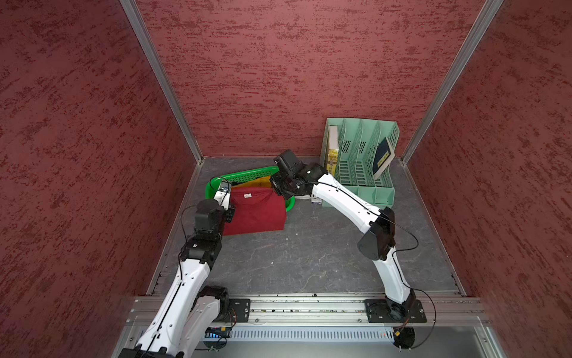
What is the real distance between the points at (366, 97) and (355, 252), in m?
0.683
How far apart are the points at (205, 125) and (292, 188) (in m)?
0.671
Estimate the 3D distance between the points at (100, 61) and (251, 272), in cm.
83.8
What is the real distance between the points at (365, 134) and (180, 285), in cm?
95.4
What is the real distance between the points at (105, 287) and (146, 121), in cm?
57.1
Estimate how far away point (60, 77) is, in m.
0.518
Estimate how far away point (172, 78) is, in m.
0.919
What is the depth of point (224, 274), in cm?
83.4
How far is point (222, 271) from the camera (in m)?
0.844
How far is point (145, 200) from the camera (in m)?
0.815
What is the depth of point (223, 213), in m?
0.673
